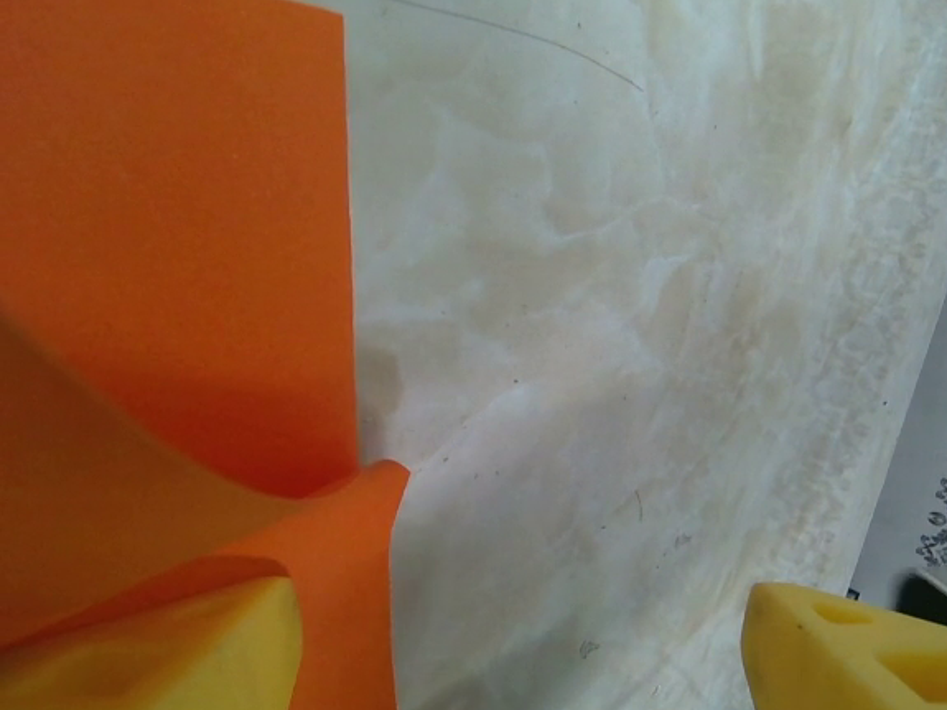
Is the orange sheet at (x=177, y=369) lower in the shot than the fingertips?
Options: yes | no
no
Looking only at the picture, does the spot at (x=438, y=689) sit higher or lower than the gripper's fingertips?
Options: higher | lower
lower
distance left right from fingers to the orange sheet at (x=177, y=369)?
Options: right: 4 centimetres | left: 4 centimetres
left: 4 centimetres
